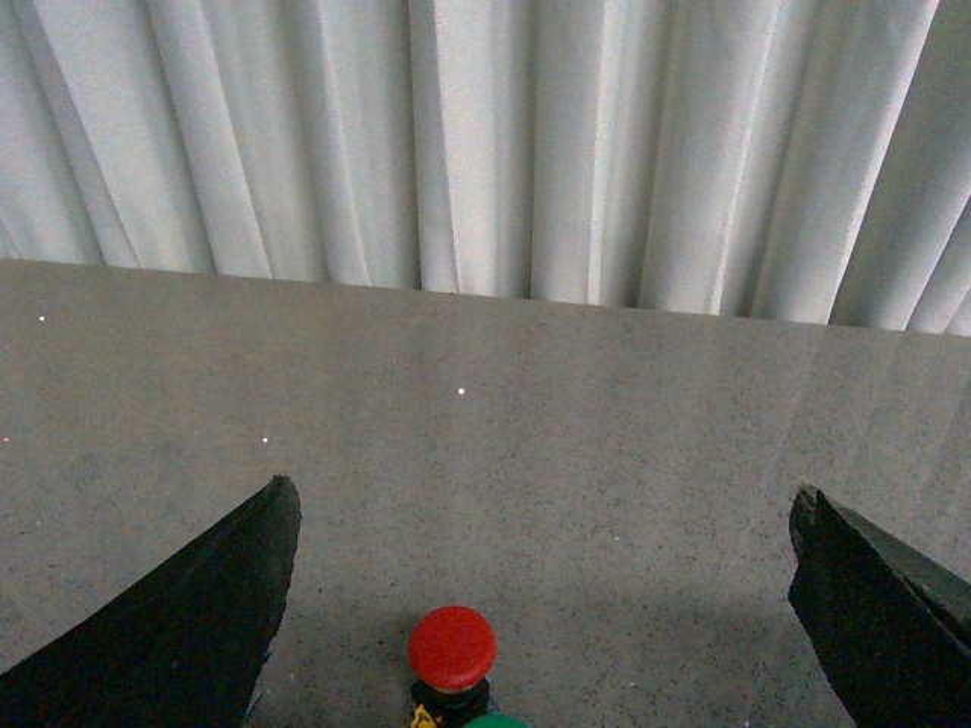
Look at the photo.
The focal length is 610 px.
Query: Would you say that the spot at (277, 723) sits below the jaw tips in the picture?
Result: Yes.
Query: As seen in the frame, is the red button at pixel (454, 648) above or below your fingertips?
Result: Below.
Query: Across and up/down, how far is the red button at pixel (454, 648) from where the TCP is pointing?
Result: Left 2.2 cm, then down 16.6 cm.
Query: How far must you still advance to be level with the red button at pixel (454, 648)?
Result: ~9.0 cm.
